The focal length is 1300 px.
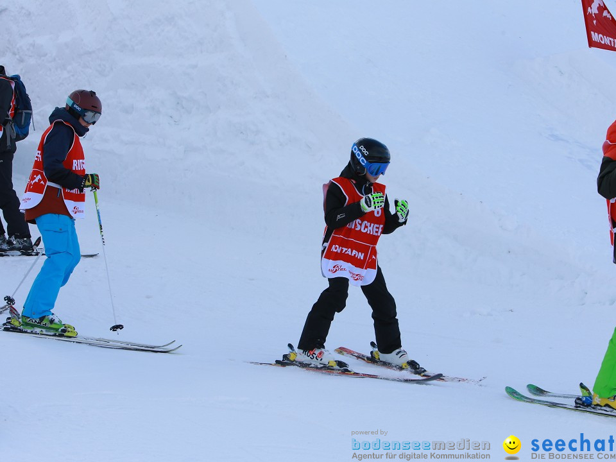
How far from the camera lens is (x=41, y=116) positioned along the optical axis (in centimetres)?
2451

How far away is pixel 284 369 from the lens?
9.64 metres

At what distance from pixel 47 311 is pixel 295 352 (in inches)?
95.9

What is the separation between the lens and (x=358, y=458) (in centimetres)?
635

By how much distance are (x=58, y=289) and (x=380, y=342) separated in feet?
9.38

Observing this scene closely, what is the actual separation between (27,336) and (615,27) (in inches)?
771

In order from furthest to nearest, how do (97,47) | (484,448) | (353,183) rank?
(97,47), (353,183), (484,448)

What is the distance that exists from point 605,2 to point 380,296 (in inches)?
921

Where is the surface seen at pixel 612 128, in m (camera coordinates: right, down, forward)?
(1.94, -0.65, 8.32)

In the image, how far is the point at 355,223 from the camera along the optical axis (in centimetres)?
1011

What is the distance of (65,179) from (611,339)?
497 cm

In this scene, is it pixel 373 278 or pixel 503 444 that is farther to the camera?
pixel 373 278

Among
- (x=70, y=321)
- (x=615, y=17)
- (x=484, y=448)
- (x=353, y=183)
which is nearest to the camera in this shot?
(x=484, y=448)

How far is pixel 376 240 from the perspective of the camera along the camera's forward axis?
1027cm

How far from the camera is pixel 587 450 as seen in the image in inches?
263

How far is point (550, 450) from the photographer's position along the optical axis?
6620mm

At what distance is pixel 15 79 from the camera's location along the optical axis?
15.8 metres

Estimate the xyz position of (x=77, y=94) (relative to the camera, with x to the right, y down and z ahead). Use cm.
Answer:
(-198, -117, 1118)

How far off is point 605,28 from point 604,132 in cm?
489

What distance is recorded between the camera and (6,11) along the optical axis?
27.9 metres

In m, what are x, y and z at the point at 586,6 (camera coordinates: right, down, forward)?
(5.65, -4.55, 26.43)

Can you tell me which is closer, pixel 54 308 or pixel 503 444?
pixel 503 444

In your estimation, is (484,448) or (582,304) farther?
(582,304)
